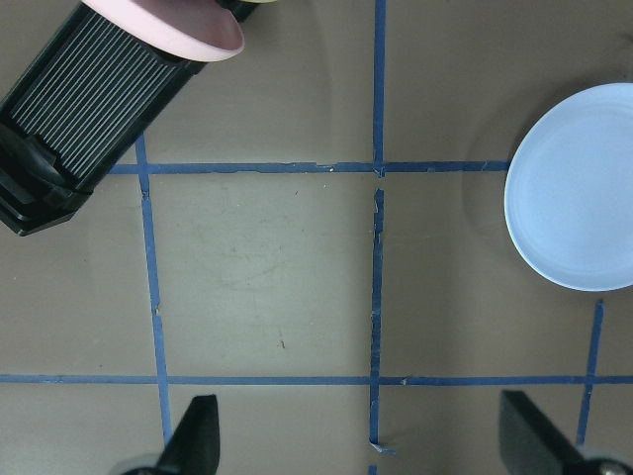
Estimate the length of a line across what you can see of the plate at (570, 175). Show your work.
True size ≈ 18.8 cm
Edge pixels: (568, 98), (568, 287)
Size in the image = 287 - 98 = 189 px
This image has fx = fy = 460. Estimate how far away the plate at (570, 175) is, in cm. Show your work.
Distance = focal length × true size / size in the image = 460 × 18.8 / 189 = 45.8 cm
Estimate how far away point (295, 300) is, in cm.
50.0
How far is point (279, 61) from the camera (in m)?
0.443
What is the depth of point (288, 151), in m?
0.463
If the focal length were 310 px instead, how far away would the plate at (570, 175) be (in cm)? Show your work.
Distance = focal length × true size / size in the image = 310 × 18.8 / 189 = 30.8 cm
